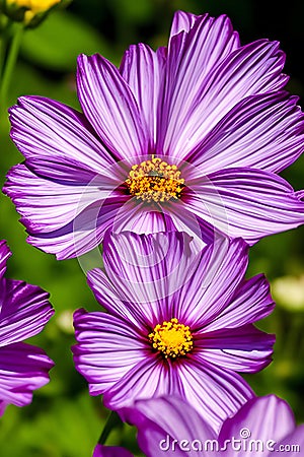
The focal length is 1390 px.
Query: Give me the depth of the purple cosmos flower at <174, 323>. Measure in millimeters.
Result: 363mm
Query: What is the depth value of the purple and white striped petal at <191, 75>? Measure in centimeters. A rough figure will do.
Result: 38cm
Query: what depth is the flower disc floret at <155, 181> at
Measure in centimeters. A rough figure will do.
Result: 38cm
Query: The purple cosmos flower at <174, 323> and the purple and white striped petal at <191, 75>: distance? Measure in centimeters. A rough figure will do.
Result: 7cm
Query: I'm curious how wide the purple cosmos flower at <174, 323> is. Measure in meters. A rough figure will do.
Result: 0.05m
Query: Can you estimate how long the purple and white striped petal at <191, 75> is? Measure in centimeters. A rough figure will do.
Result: 4cm
